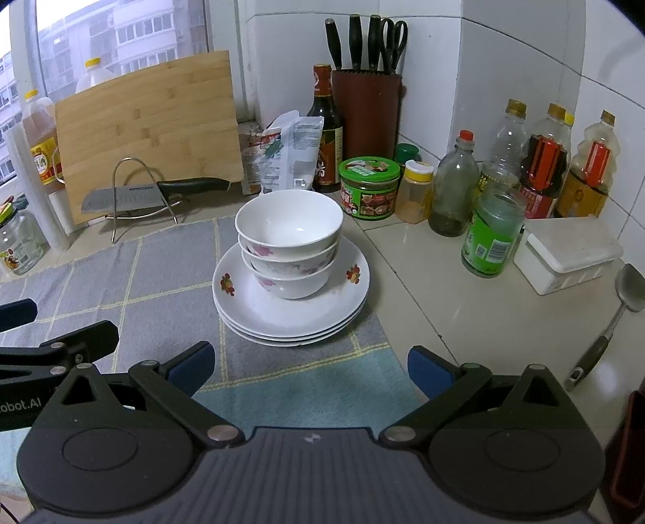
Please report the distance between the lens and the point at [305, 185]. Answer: The point at [305, 185] sits about 51.1 centimeters away.
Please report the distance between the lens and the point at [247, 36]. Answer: The point at [247, 36] sits about 45.9 centimeters away.
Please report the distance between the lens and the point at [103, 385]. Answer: The point at [103, 385] sits about 6.4 centimeters away.
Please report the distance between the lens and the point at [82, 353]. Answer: The point at [82, 353] sits about 10.4 centimeters away.
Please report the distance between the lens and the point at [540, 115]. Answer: The point at [540, 115] sits about 36.6 centimeters away.
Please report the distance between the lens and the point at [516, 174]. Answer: The point at [516, 174] sits about 38.8 centimeters away.
